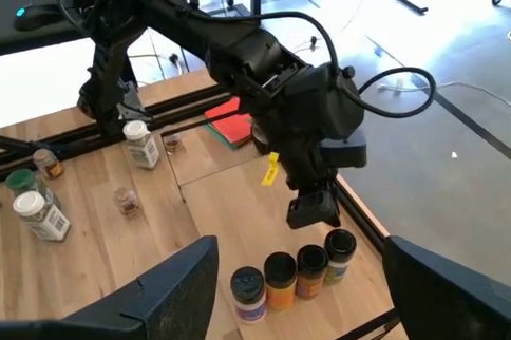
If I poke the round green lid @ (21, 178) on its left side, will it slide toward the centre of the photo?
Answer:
Yes.
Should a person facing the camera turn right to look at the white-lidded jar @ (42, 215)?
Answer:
Yes.
